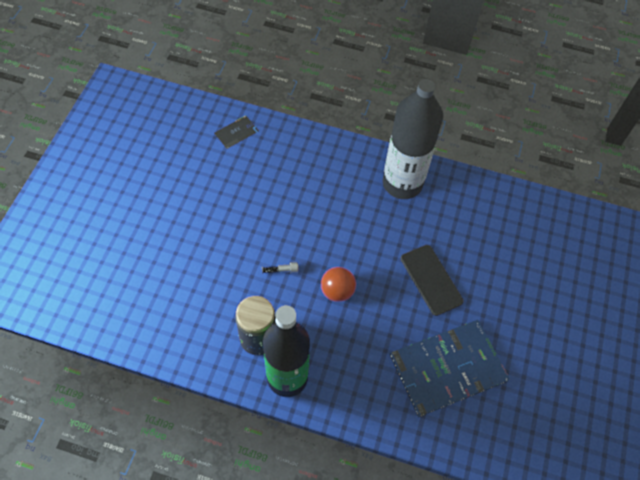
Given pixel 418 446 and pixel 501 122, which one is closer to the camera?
pixel 418 446

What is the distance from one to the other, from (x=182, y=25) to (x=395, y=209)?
164.5 centimetres

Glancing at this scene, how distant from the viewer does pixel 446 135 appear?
255.7 centimetres

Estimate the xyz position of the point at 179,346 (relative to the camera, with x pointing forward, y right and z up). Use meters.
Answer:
(1.333, -0.264, -0.200)

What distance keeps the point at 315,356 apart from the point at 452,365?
10.05 inches

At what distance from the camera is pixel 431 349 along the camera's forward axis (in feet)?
4.377

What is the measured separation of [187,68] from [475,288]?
1.665 metres

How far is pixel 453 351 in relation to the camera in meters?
1.334

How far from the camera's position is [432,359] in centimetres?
132.5

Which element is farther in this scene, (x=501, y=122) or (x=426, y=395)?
(x=501, y=122)

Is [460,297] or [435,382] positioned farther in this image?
[460,297]

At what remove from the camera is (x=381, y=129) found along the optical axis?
2.560m

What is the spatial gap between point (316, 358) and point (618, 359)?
1.881 ft

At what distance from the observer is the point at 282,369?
1.153 meters

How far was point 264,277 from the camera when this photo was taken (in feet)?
4.615

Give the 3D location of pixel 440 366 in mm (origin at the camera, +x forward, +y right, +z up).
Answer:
(1319, 224, -235)

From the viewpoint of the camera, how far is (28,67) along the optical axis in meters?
2.644
